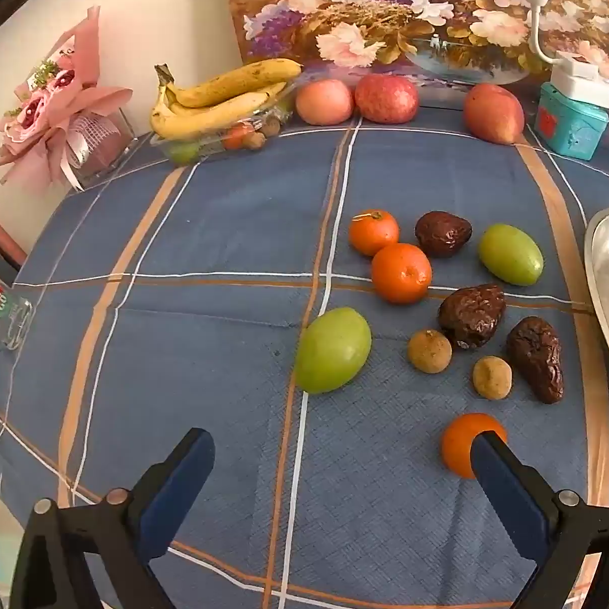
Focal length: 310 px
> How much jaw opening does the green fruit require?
Roughly 38 millimeters.
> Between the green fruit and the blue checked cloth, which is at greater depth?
The blue checked cloth.
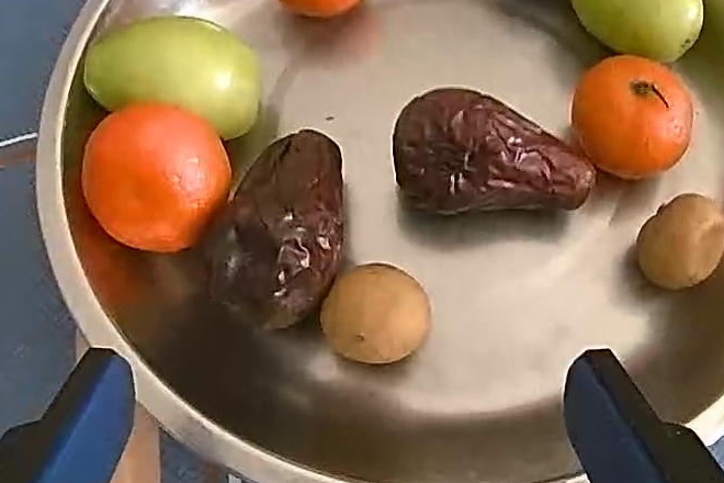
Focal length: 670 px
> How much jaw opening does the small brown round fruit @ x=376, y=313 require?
Roughly 27 millimeters.
